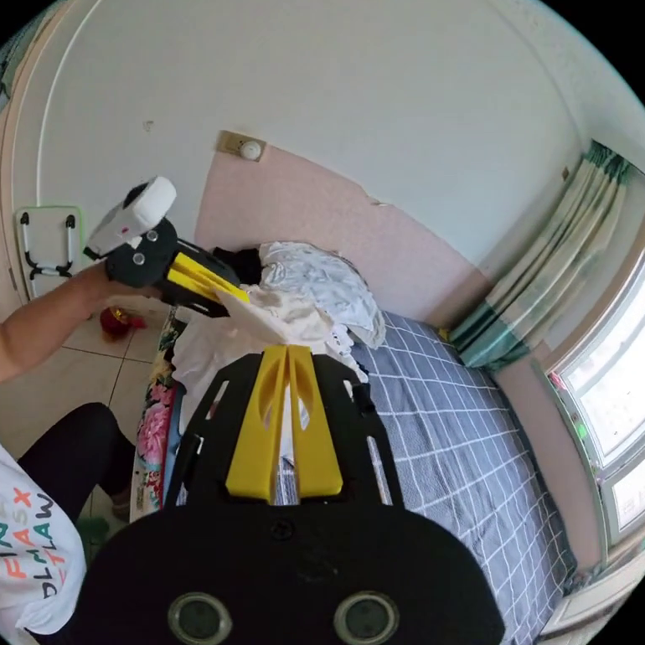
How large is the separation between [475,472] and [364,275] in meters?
1.132

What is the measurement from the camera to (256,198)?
880mm

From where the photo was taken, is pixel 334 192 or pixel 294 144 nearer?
pixel 294 144

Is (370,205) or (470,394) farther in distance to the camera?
(470,394)

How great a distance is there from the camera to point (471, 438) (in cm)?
96.8

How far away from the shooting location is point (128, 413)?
751 millimetres

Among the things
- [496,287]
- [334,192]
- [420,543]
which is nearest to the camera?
[420,543]

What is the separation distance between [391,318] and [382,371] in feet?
1.749

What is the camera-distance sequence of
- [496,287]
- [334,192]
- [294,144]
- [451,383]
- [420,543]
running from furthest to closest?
[496,287]
[451,383]
[334,192]
[294,144]
[420,543]

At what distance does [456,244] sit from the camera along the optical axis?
128.4 centimetres

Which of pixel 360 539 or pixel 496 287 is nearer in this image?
pixel 360 539

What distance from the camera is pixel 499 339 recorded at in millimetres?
1396

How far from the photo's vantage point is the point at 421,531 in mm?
39

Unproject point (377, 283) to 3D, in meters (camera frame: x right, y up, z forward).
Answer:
(0.317, 0.227, 1.341)

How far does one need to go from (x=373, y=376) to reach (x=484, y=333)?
1108 mm

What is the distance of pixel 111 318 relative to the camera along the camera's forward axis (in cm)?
92.5

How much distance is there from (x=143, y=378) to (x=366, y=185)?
1366 mm

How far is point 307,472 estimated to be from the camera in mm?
59

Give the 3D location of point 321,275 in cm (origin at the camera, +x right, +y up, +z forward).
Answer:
(-0.3, 18.7, 92.5)

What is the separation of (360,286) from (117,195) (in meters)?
1.124

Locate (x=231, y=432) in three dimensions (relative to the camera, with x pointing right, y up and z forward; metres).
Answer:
(-0.029, -0.036, 0.067)

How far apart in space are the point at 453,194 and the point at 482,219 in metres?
0.308

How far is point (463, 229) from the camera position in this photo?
1221mm
